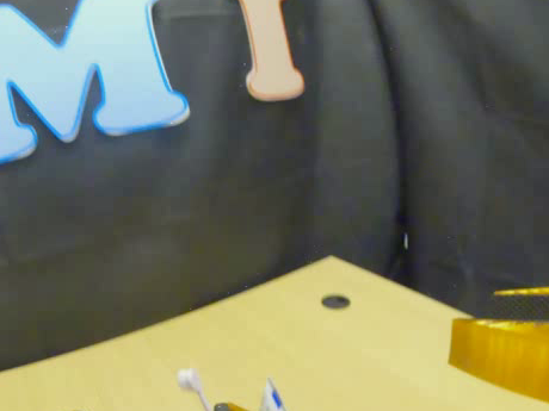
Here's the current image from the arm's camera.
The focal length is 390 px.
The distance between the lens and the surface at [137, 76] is 0.58 m.
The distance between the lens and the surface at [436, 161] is 0.93 m.
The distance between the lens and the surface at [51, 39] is 0.50 m.
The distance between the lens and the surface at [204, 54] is 0.66 m.
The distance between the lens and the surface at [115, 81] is 0.56 m.
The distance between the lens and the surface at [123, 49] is 0.56 m.
